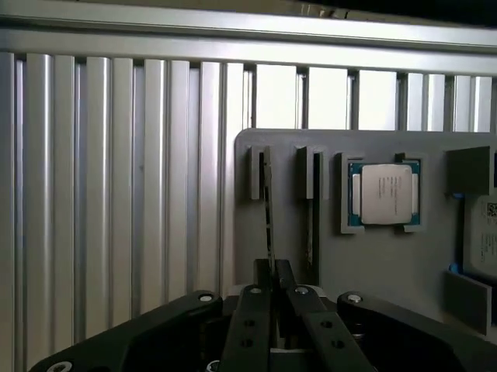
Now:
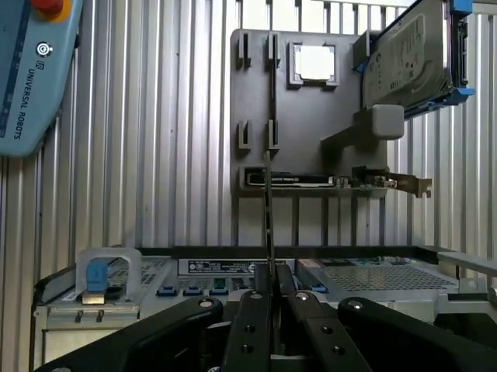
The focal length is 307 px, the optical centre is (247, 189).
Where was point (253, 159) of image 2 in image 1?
hidden
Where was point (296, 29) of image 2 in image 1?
[349, 123]
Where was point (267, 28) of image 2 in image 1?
[299, 123]
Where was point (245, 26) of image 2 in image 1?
[259, 118]
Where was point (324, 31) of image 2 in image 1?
[396, 122]
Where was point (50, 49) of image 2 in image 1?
out of view
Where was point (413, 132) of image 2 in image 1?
out of view
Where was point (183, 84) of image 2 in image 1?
[150, 226]
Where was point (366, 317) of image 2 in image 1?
on the gripper
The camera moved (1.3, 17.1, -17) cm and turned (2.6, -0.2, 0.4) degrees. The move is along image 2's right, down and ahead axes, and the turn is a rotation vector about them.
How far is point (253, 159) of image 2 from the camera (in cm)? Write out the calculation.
Match in image 1: hidden, so can't triangulate
Depth by eye ≈ 38.7 cm
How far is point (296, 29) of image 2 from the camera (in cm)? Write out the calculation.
Match in image 1: (349, 123)
Lens distortion: small
With the camera's turn undone = (349, 123) rotated by (-2.6, 0.2, -0.4) degrees = (349, 137)
Disparity in y = 137 - 29 = 108 px
Pixels from centre = 137 - 189 = -52 px
Depth = (focal length * move down - pixels from centre * move ahead) / disparity = (307 * 17.1 - (-52) * (-17)) / 108 = (5249.7 - 884) / 108 = 4365.7 / 108 = 40.4 cm
